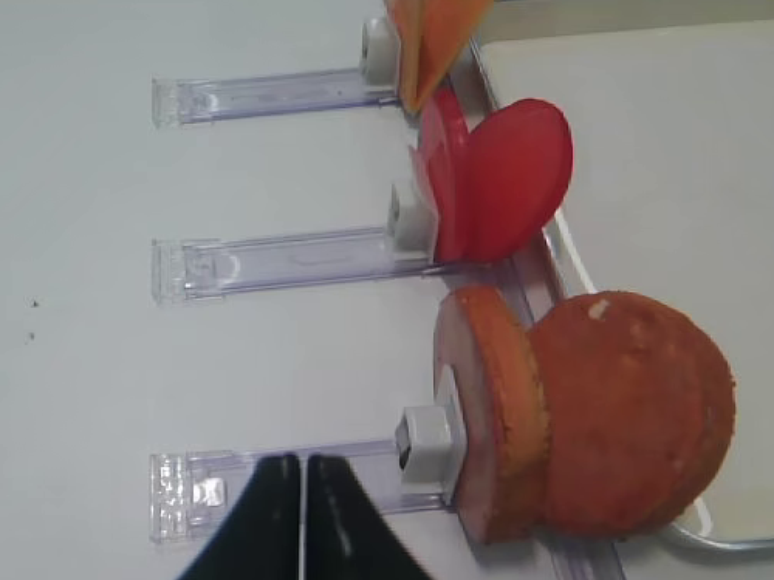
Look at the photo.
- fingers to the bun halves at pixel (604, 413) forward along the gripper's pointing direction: 0.146 m
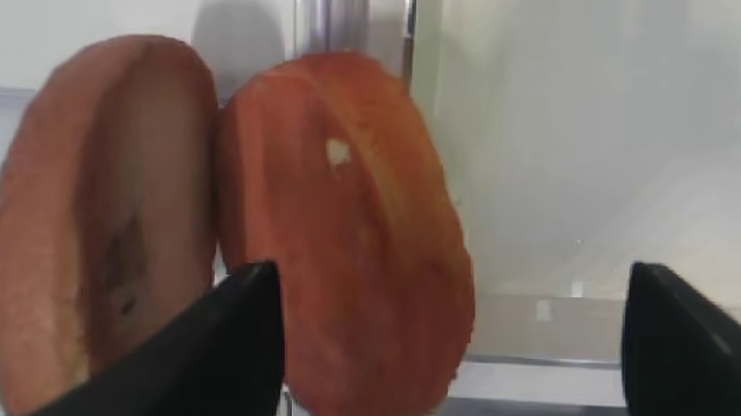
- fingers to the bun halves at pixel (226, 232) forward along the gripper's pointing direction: 0.068 m
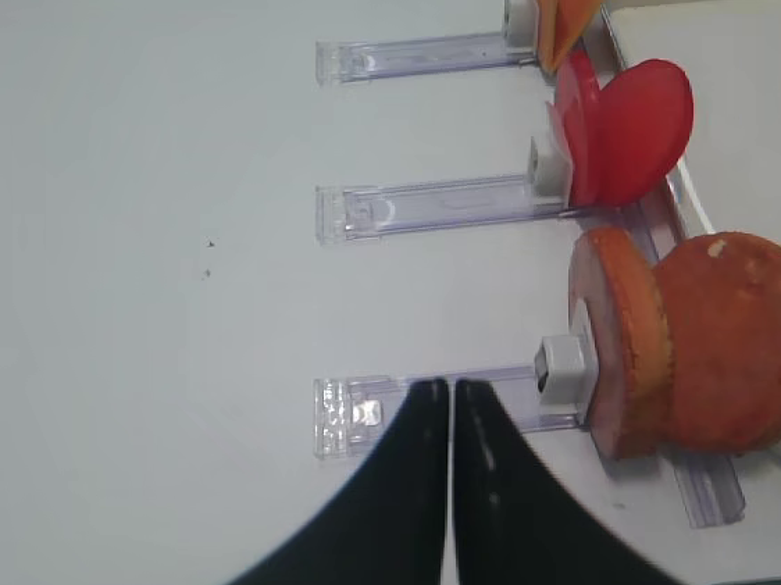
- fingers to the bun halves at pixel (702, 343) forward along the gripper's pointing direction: 0.151 m
